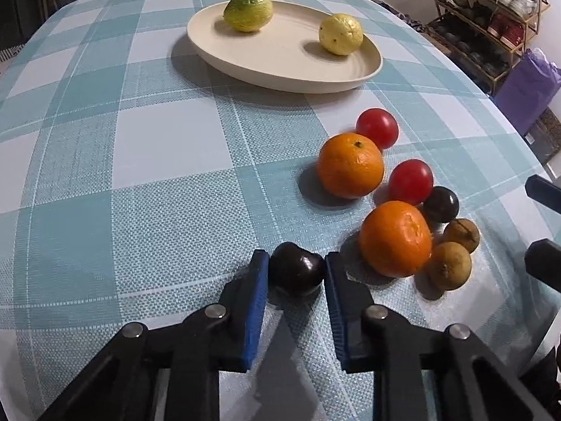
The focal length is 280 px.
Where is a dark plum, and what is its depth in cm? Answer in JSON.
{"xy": [296, 275], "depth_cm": 12.6}
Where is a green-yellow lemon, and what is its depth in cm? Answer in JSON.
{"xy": [248, 11], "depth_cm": 26.4}
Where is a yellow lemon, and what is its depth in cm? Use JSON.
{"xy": [341, 34], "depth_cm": 27.1}
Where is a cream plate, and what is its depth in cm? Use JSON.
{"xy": [286, 64], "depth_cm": 26.9}
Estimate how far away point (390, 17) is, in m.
0.53
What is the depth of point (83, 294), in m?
0.11
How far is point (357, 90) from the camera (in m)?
0.28
